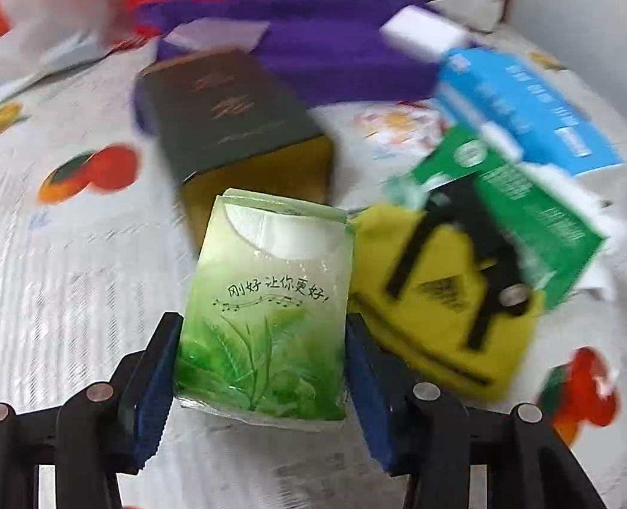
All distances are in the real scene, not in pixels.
(1) Can you measure the point at (252, 442) to the point at (358, 281)? Answer in a sentence.
Solution: The distance separating the point at (252, 442) and the point at (358, 281) is roughly 8.3 cm.
(2) How far away does the point at (542, 179) sit from the point where this was shot? Answer in a sentence.
Solution: The picture puts the point at (542, 179) at a depth of 18.4 cm.
(3) Say how far the point at (62, 279) is from the point at (542, 179). Answer in a sentence.
Solution: Taking depth into account, the point at (62, 279) and the point at (542, 179) are 28.6 cm apart.
(4) How far away from the viewer does the point at (62, 279) sit? Answer in a sentence.
Solution: The point at (62, 279) has a depth from the camera of 17.3 cm.
(5) What's nearer the camera in this picture, the point at (277, 22) or the point at (358, 281)? Answer in a sentence.
Solution: In the comparison between the point at (277, 22) and the point at (358, 281), the closer to the camera is the point at (358, 281).
